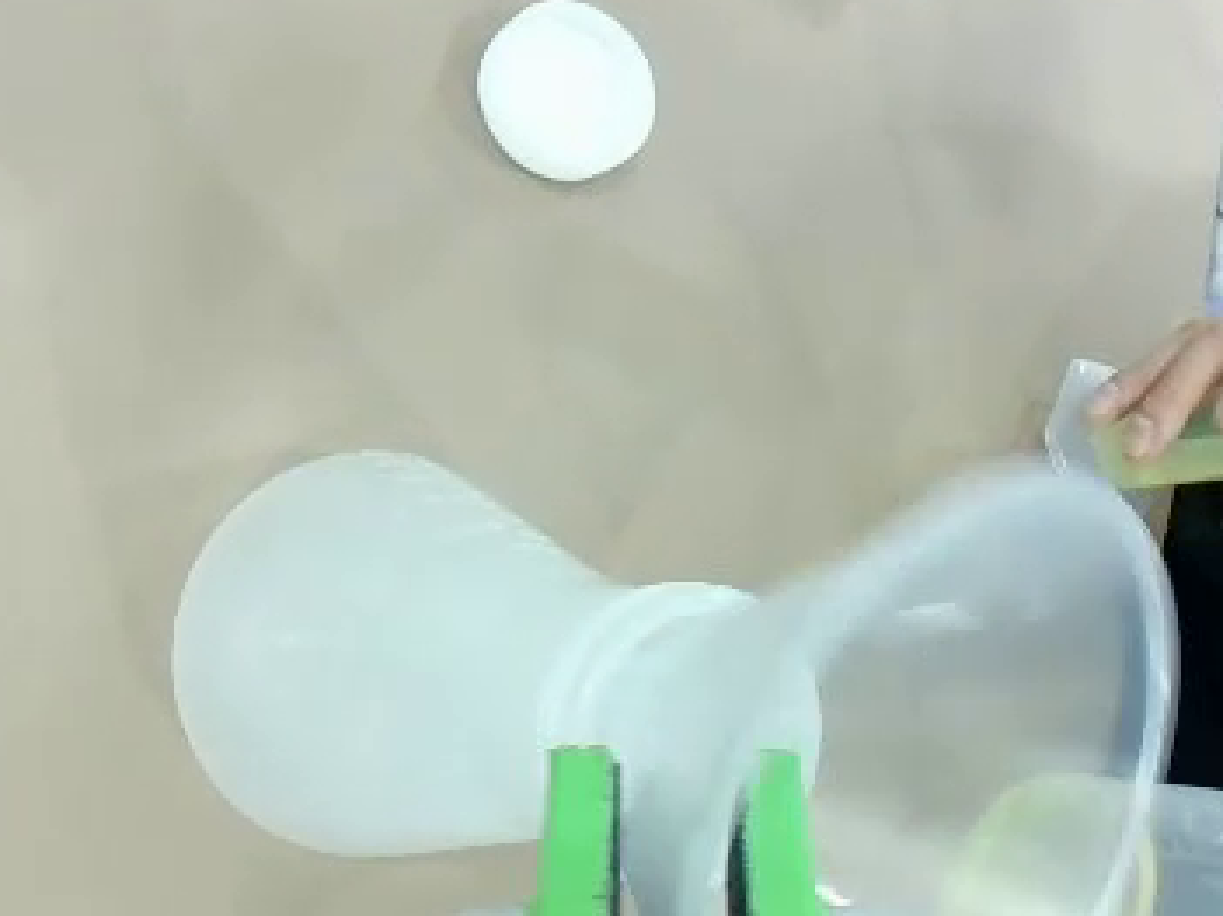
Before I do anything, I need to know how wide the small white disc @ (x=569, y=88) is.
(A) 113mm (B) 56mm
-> B
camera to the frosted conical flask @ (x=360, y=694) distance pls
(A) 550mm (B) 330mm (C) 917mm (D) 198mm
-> B
